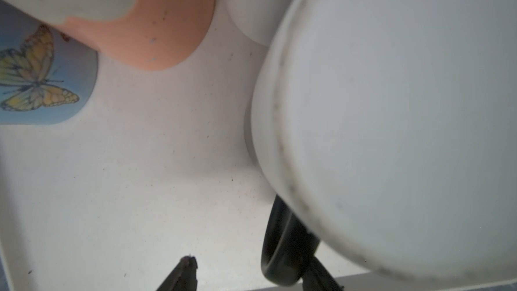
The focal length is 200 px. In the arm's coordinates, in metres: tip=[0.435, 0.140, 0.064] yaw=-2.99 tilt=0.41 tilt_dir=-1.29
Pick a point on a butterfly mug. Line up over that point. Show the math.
Butterfly mug: pixel (21, 81)
Where the gripper would land: (250, 223)
Error right in the picture ≈ -0.112 m
Error up in the picture ≈ 0.085 m
Picture right, in the arm's axes = (cos(yaw), sin(yaw)) = (cos(-2.99), sin(-2.99)) = (-0.989, -0.151)
Picture up, in the arm's axes = (-sin(yaw), cos(yaw)) = (0.151, -0.989)
Move = error right × picture right + error up × picture up = -0.112 × (-0.989, -0.151) + 0.085 × (0.151, -0.989) = (0.124, -0.067) m
New position = tip + move = (0.435, 0.140) + (0.124, -0.067) = (0.559, 0.073) m
Distance to move = √(0.124² + (-0.067)²) = 0.141 m
Lined up before the move (within 0.02 m)? 0.141 ≥ 0.02, so no
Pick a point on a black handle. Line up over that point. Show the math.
Black handle: pixel (278, 246)
Where the gripper would land: (250, 223)
Error right in the picture ≈ 0.014 m
Error up in the picture ≈ 0.013 m, ignoring height (the point only appears below the landing spot because of the viewpoint)
Picture right, in the arm's axes = (cos(yaw), sin(yaw)) = (cos(-2.99), sin(-2.99)) = (-0.989, -0.151)
Picture up, in the arm's axes = (-sin(yaw), cos(yaw)) = (0.151, -0.989)
Move = error right × picture right + error up × picture up = 0.014 × (-0.989, -0.151) + 0.013 × (0.151, -0.989) = (-0.012, -0.015) m
New position = tip + move = (0.435, 0.140) + (-0.012, -0.015) = (0.423, 0.125) m
Distance to move = √((-0.012)² + (-0.015)²) = 0.019 m
Lined up before the move (within 0.02 m)? 0.019 < 0.02, so yes
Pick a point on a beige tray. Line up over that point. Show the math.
Beige tray: pixel (128, 193)
Where the gripper would land: (250, 223)
Error right in the picture ≈ -0.091 m
Error up in the picture ≈ 0.021 m
Picture right, in the arm's axes = (cos(yaw), sin(yaw)) = (cos(-2.99), sin(-2.99)) = (-0.989, -0.151)
Picture up, in the arm's axes = (-sin(yaw), cos(yaw)) = (0.151, -0.989)
Move = error right × picture right + error up × picture up = -0.091 × (-0.989, -0.151) + 0.021 × (0.151, -0.989) = (0.093, -0.007) m
New position = tip + move = (0.435, 0.140) + (0.093, -0.007) = (0.528, 0.133) m
Distance to move = √(0.093² + (-0.007)²) = 0.093 m
Lined up before the move (within 0.02 m)? 0.093 ≥ 0.02, so no
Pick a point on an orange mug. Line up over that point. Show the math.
Orange mug: pixel (145, 32)
Where the gripper would land: (250, 223)
Error right in the picture ≈ -0.048 m
Error up in the picture ≈ 0.104 m
Picture right, in the arm's axes = (cos(yaw), sin(yaw)) = (cos(-2.99), sin(-2.99)) = (-0.989, -0.151)
Picture up, in the arm's axes = (-sin(yaw), cos(yaw)) = (0.151, -0.989)
Move = error right × picture right + error up × picture up = -0.048 × (-0.989, -0.151) + 0.104 × (0.151, -0.989) = (0.063, -0.096) m
New position = tip + move = (0.435, 0.140) + (0.063, -0.096) = (0.498, 0.044) m
Distance to move = √(0.063² + (-0.096)²) = 0.115 m
Lined up before the move (within 0.02 m)? 0.115 ≥ 0.02, so no
